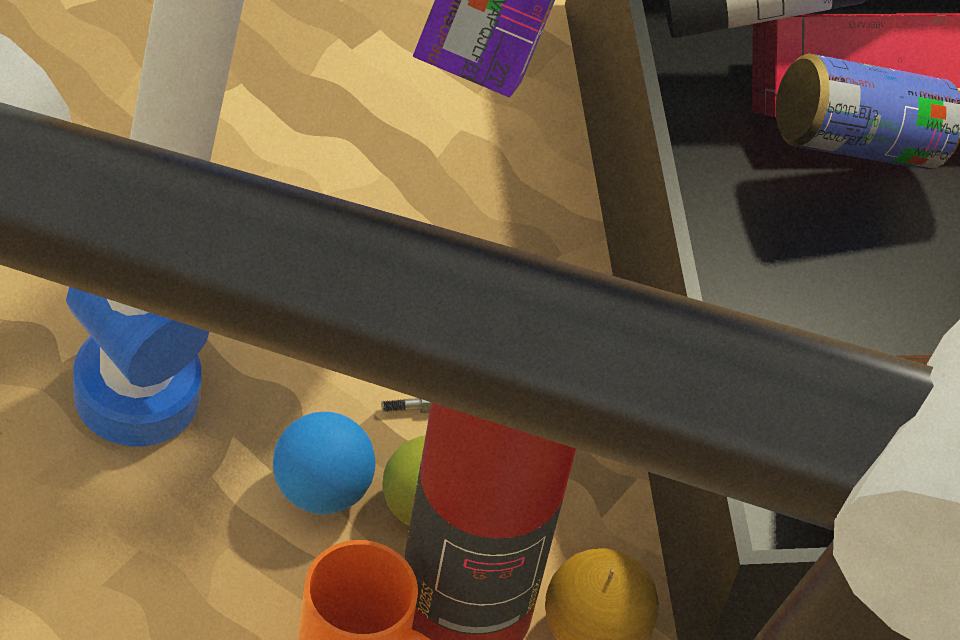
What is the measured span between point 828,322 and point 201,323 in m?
0.818

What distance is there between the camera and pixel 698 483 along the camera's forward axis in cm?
100.9

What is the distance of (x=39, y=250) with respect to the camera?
1.136m

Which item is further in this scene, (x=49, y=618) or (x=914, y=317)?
(x=914, y=317)

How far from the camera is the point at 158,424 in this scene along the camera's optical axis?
1.701 metres

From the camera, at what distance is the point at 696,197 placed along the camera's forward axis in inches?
74.71

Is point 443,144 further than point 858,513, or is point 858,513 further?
point 443,144

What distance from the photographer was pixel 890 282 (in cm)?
187.1

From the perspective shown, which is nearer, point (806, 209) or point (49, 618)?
point (49, 618)

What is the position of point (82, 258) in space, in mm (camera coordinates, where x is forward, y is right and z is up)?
(1123, -172, 27)

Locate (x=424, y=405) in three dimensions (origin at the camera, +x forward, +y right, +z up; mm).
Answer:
(1753, -37, -58)

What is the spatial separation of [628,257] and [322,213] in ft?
2.416

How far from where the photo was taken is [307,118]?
190.4 cm

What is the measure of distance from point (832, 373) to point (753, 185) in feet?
3.105

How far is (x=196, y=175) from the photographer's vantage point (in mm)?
1110

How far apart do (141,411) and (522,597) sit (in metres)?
0.286

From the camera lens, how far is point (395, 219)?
107.8 centimetres
